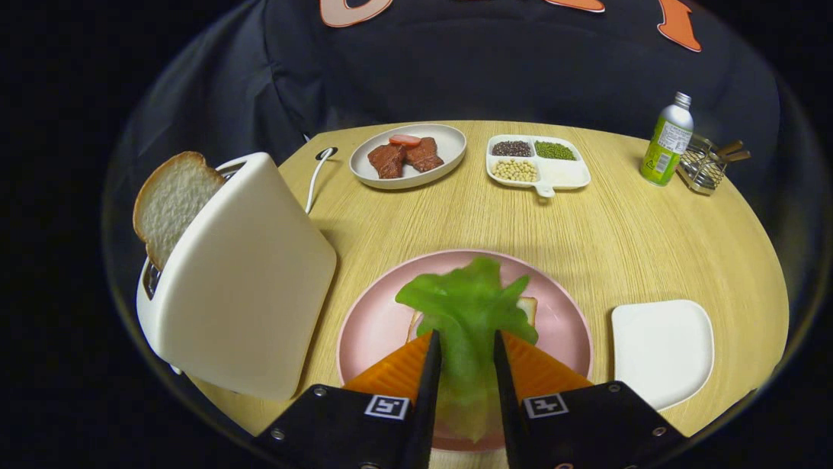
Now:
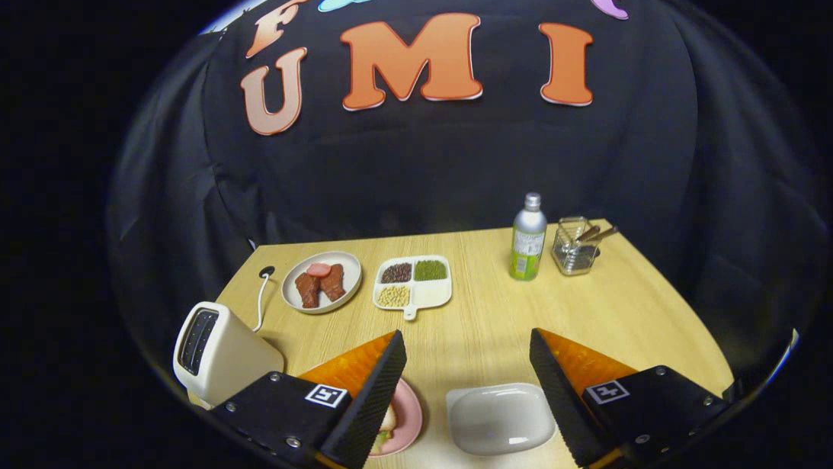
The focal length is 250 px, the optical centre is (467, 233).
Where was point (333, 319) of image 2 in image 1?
[424, 198]
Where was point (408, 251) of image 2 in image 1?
[519, 132]
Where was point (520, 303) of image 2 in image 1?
[661, 207]
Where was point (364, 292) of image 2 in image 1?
[470, 165]
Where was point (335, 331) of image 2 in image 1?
[427, 213]
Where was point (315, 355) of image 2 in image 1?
[391, 249]
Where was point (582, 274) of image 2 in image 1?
[707, 195]
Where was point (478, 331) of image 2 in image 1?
[627, 227]
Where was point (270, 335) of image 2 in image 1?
[321, 224]
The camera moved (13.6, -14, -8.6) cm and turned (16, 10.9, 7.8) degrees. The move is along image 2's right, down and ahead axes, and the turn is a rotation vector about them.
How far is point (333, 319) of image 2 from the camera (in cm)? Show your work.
In image 1: (424, 198)
Lens distortion: too large to triangulate
Depth by eye ≈ 40.2 cm
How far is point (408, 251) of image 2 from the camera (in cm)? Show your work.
In image 1: (519, 132)
Lens distortion: too large to triangulate
Depth by eye ≈ 60.4 cm
